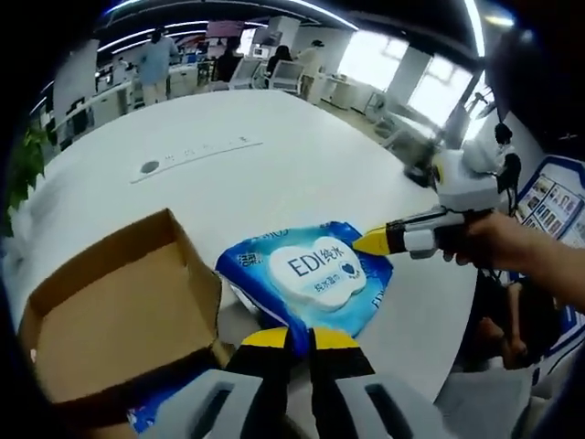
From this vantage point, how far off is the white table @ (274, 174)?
12.9 in
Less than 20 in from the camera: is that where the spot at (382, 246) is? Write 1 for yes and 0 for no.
1
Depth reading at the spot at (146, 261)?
6.0 in
